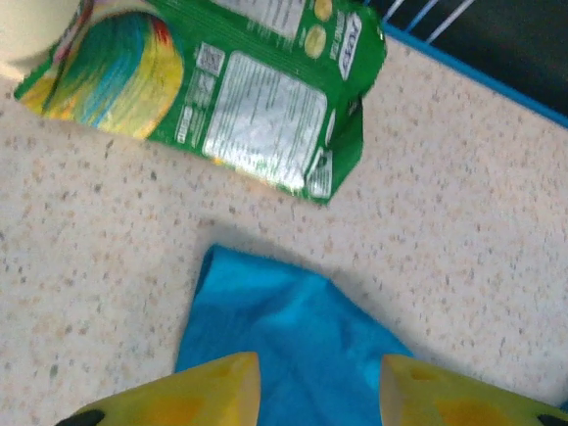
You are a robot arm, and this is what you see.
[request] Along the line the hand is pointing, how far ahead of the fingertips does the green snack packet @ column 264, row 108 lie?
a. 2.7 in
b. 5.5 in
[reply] b. 5.5 in
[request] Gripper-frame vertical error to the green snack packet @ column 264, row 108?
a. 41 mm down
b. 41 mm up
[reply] b. 41 mm up
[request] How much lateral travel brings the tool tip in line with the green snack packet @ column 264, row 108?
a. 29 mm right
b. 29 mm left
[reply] b. 29 mm left
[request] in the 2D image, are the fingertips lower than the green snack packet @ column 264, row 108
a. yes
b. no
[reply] a. yes
